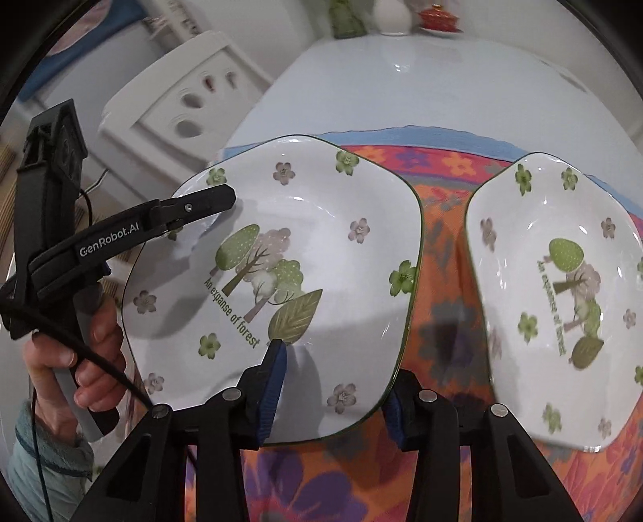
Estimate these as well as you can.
Input: Has pixel (290, 114) got more than 40 centimetres of space between it and the camera?
Output: no
Input: Could you check which is nearer to the camera, pixel (183, 142) or pixel (482, 135)?
Output: pixel (482, 135)
Input: What's the camera's distance to pixel (186, 276)?
Output: 16.0 centimetres
Input: is pixel (381, 219) further away than 20 centimetres from cam
Output: no
Input: What depth would a depth sensor at the camera report for pixel (115, 349)?
Output: 12.1 centimetres
Input: Looking at this photo, what's the depth of pixel (193, 235)?
Output: 16.5 centimetres
